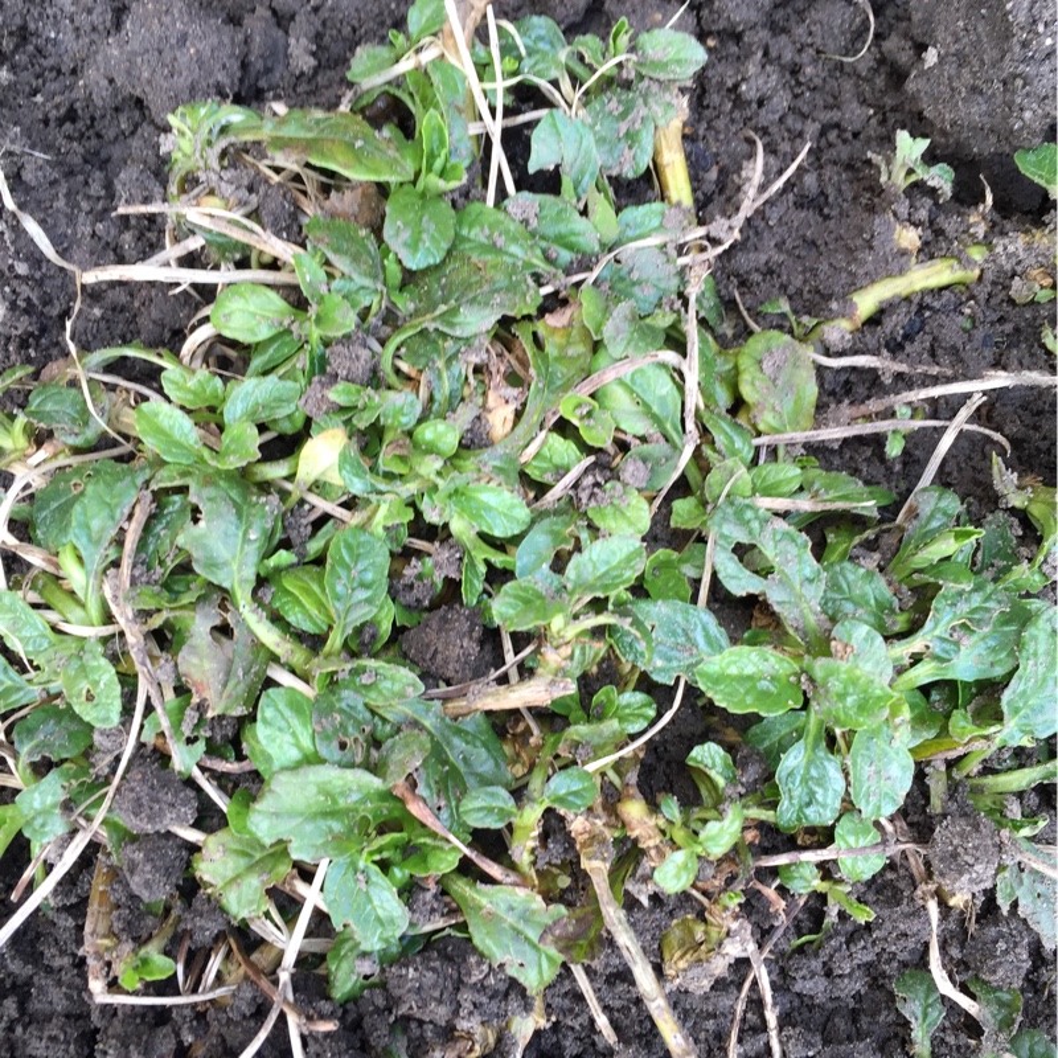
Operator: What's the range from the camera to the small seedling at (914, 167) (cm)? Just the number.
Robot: 43.4
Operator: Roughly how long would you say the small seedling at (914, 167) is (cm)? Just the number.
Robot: 2.6
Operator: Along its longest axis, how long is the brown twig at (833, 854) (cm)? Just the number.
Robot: 4.7
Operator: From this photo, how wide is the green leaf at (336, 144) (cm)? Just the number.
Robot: 1.6
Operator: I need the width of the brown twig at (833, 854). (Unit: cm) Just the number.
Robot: 0.3
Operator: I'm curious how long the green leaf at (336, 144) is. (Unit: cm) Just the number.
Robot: 4.2
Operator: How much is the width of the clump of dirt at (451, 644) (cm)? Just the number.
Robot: 2.6
